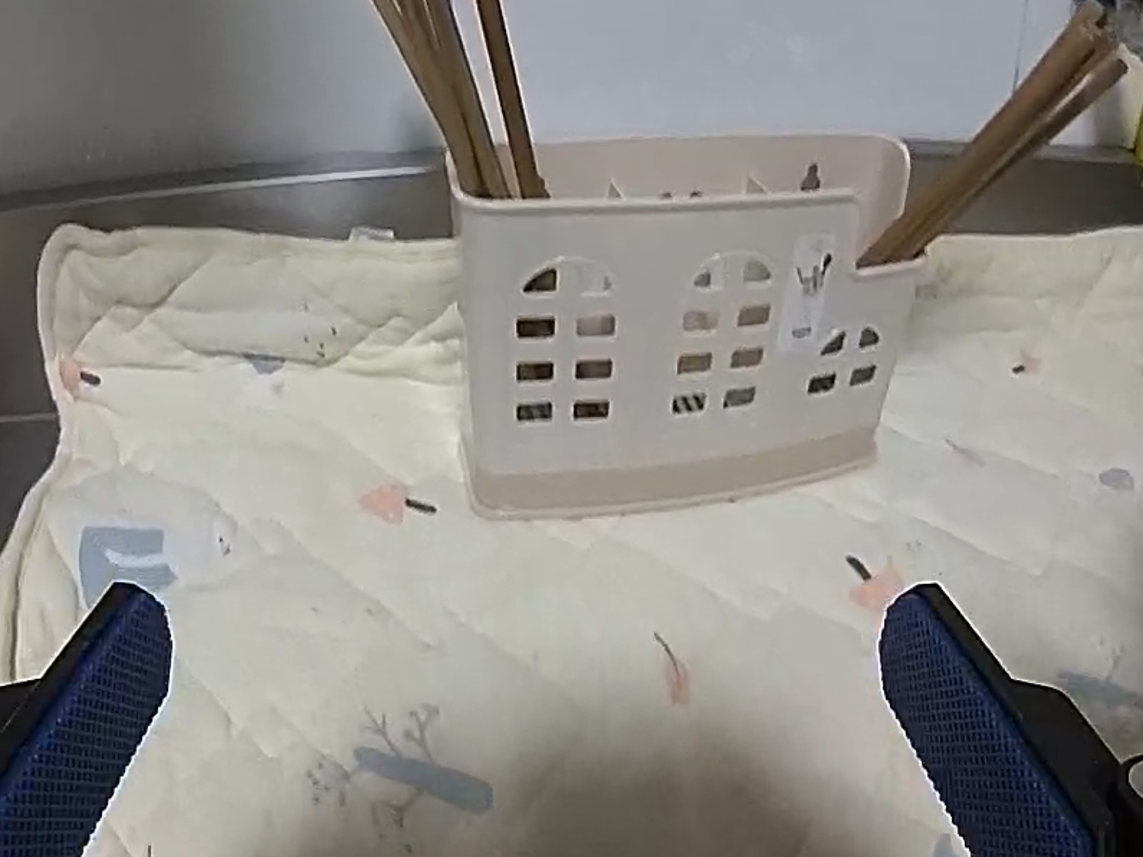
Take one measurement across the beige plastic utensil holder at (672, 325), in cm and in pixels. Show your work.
Real size: about 15.4 cm
Opposite edges: (685, 139), (700, 501)
Size in pixels = sqrt((700 - 685)^2 + (501 - 139)^2) = 362 px
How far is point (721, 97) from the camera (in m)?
0.442
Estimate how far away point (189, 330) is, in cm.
40.4
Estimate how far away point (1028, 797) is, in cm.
6.8
